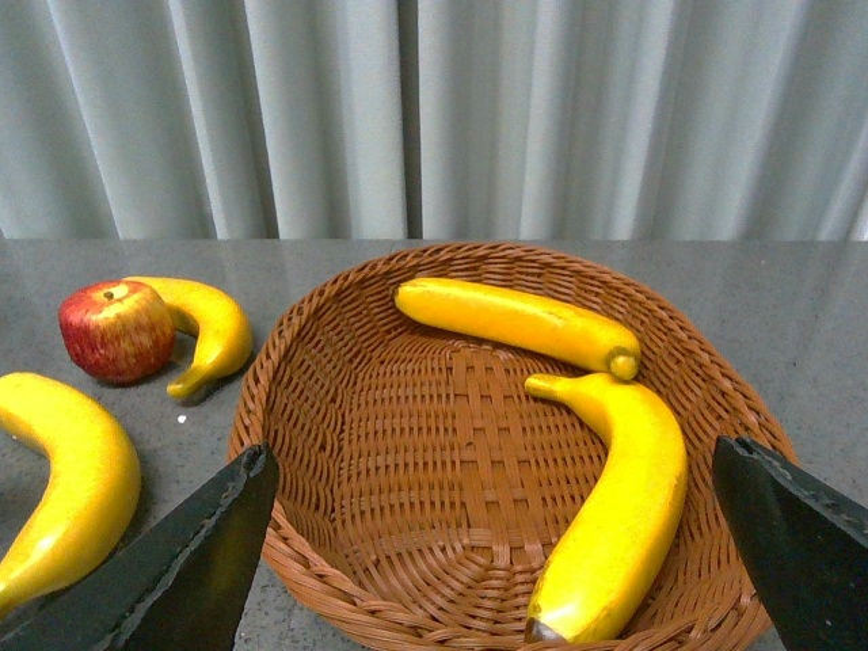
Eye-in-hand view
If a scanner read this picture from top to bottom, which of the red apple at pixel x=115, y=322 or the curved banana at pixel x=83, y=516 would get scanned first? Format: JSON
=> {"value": "the red apple"}
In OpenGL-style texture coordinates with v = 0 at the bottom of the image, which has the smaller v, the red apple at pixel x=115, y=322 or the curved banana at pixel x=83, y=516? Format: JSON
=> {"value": "the curved banana"}
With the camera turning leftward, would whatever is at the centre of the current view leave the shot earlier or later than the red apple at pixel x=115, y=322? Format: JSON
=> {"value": "earlier"}
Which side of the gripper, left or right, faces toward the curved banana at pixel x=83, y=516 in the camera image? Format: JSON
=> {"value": "left"}
